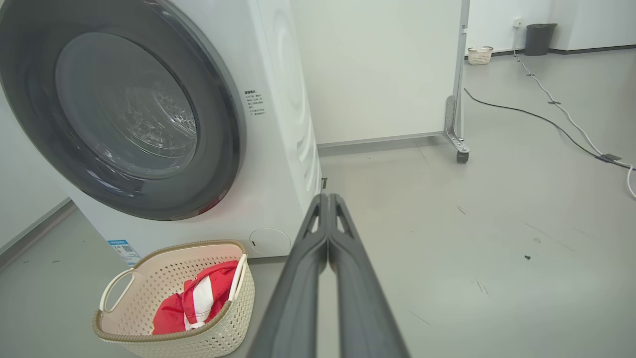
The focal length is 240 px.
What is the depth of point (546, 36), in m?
2.183
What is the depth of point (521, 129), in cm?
113.4
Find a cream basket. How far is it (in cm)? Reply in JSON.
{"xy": [171, 266], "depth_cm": 62.1}
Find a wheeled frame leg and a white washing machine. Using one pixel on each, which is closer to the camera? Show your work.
Wheeled frame leg: at (451, 137), depth ≈ 103.7 cm
White washing machine: at (153, 85), depth ≈ 44.9 cm
Compare the depths: 44.9 < 103.7
Closer: white washing machine
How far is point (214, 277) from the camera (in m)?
0.531
